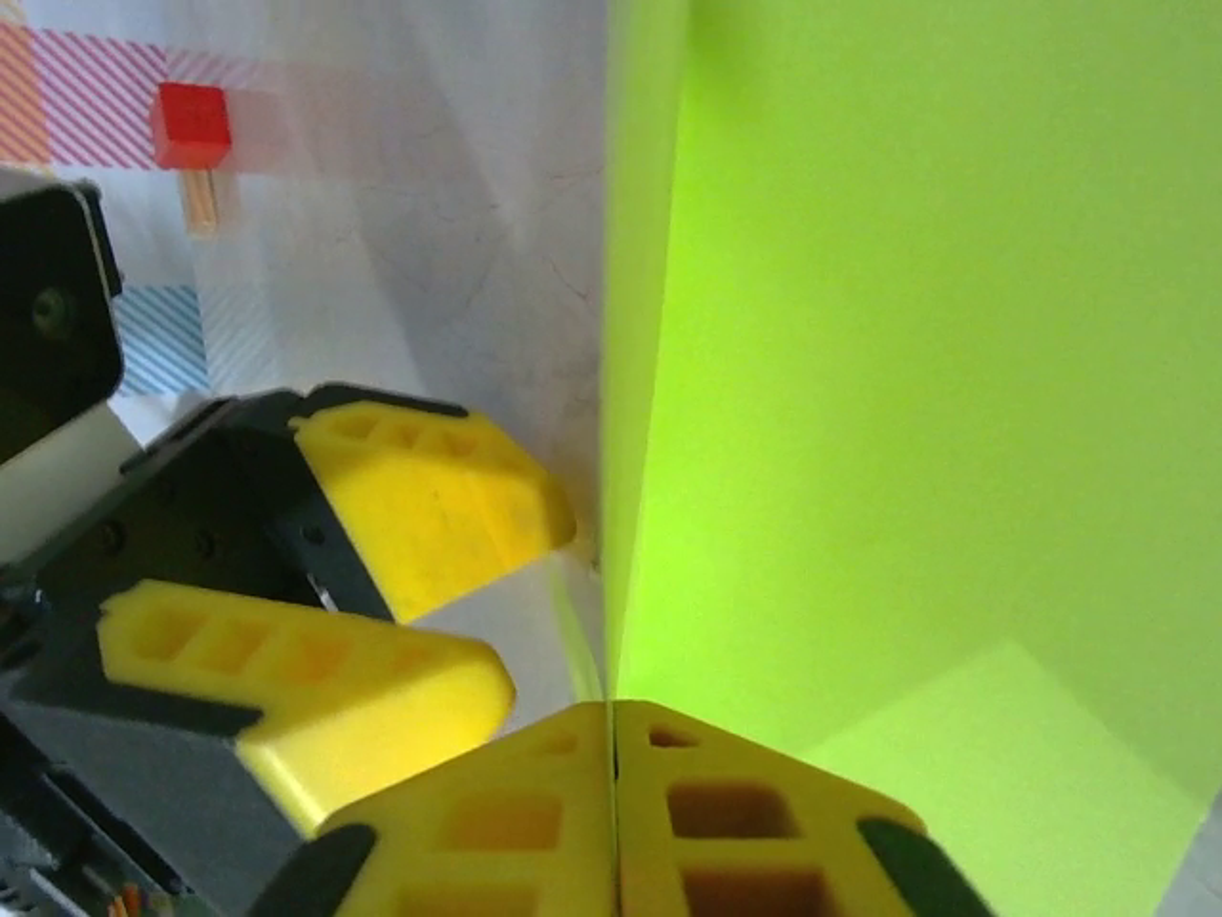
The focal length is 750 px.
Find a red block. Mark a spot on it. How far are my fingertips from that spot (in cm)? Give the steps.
Where the fingertips would meet: pixel (614, 744), depth ~ 9.3 cm
Red block: pixel (188, 115), depth ~ 38.2 cm
Forward = object depth - fingertip depth = 38.2 - 9.3 = 28.9 cm
Right of the fingertips ~ -21.4 cm
Down from the fingertips ~ -21.2 cm
Straight-line distance = sqrt(forward**2 + right**2 + down**2) = sqrt(28.9**2 + (-21.4)**2 + (-21.2)**2) = 41.7 cm
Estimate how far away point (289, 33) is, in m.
0.289
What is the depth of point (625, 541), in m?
0.160
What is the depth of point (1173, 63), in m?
0.073
